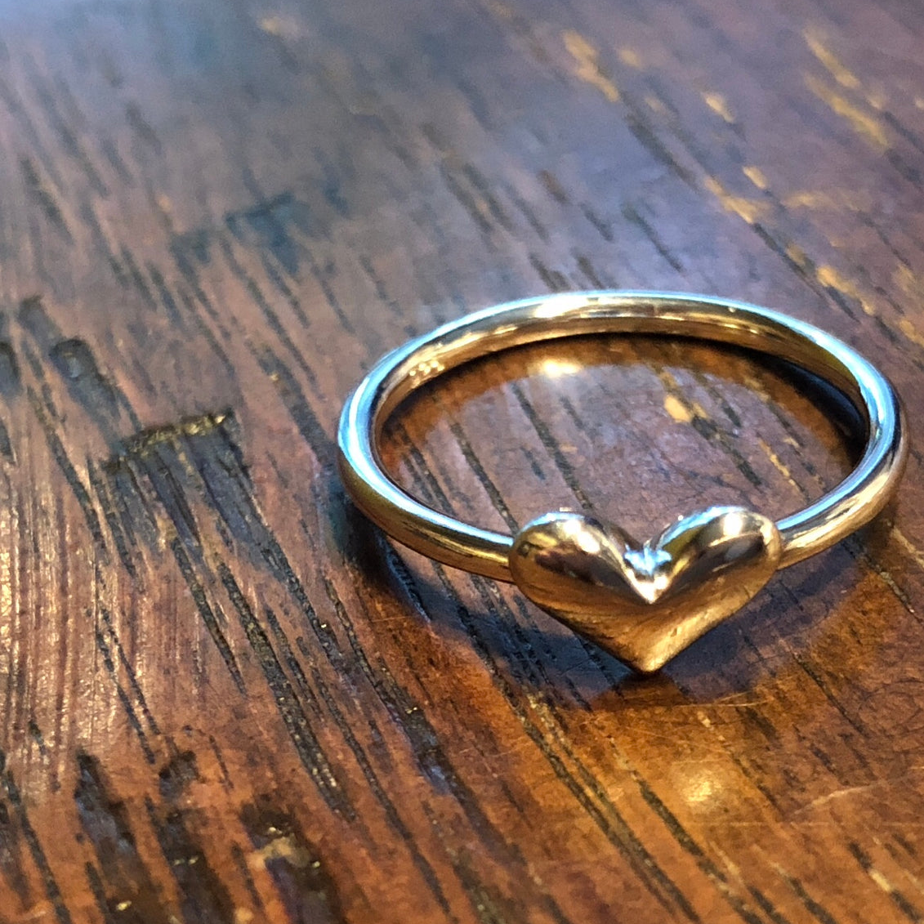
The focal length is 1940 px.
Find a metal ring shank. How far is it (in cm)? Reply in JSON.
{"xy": [615, 320], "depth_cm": 8.1}
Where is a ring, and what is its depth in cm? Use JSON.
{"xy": [586, 547], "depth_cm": 6.2}
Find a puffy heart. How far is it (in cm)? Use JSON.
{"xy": [646, 577], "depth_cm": 6.2}
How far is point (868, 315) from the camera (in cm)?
8.1
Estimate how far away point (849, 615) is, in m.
0.068
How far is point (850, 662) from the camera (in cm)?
6.6
